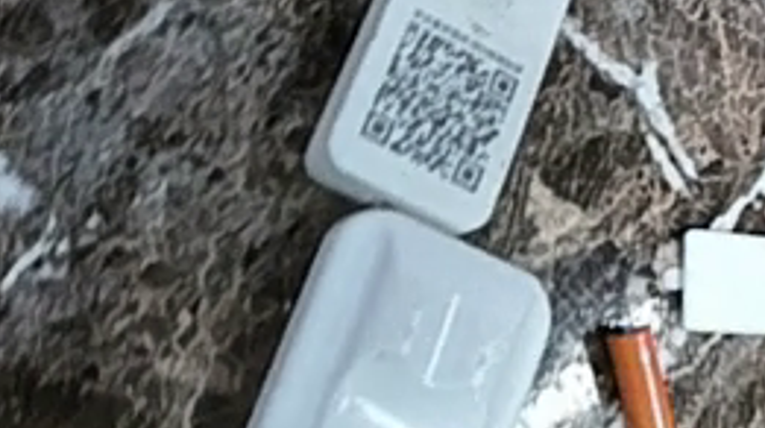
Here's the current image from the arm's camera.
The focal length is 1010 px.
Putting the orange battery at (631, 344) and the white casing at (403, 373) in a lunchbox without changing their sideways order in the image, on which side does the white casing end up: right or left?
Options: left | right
left
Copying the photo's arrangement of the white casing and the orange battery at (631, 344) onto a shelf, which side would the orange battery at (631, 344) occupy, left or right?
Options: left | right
right
